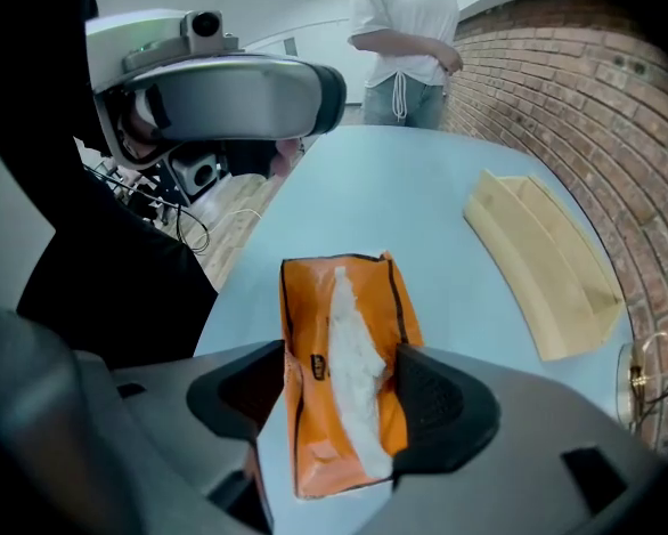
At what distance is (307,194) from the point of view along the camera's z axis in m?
0.301

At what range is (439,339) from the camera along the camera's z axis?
0.526 feet

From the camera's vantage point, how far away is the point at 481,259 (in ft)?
0.634

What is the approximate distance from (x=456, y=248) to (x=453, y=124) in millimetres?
1687

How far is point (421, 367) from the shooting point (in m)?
0.061

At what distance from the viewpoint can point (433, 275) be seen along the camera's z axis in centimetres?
19.5

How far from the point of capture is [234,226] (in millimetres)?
1367

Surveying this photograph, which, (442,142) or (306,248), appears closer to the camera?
(306,248)

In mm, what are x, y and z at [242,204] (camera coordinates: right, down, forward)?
(-893, -600, 1500)

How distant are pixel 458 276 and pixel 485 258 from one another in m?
0.058

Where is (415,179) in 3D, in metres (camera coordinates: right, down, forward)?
(0.156, -0.168, 0.287)

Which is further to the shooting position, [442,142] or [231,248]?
[231,248]

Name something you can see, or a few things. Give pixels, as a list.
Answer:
- orange tissue pack (336, 306)

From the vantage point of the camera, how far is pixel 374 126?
0.453 metres

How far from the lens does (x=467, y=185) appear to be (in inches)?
10.45

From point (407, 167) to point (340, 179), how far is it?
0.484ft

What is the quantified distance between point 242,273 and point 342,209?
182 mm

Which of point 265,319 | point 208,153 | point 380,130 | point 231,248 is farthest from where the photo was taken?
point 231,248
